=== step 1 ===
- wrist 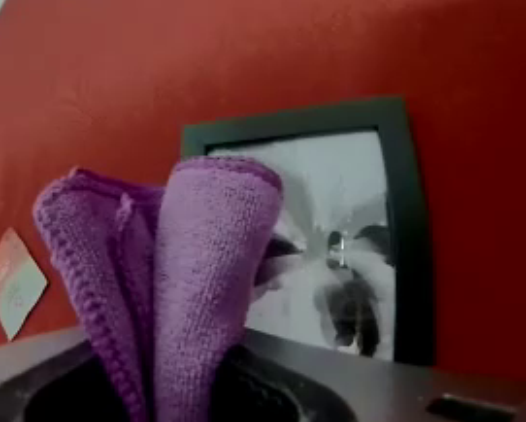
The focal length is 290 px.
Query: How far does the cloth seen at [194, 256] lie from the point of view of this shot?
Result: about 8 cm
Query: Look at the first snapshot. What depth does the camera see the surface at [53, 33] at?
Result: about 26 cm
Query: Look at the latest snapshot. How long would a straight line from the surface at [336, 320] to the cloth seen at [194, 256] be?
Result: about 7 cm
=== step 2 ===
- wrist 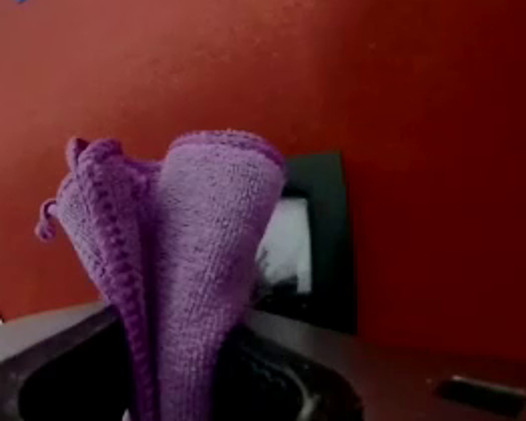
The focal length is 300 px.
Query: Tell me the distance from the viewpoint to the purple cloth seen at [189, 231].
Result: about 8 cm
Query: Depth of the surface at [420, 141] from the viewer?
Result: about 13 cm
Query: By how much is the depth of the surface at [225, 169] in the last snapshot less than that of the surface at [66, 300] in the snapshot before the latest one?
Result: 7 cm
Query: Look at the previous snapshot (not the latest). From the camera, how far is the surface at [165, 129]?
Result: about 18 cm
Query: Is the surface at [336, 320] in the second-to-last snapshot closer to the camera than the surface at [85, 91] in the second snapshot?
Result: yep
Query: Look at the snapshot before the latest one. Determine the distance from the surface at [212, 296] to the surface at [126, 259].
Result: about 3 cm
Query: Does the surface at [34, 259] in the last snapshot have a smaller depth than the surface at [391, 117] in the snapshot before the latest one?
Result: nope
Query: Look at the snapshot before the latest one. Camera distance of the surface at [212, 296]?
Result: about 8 cm
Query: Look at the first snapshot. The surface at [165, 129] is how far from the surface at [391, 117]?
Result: about 13 cm
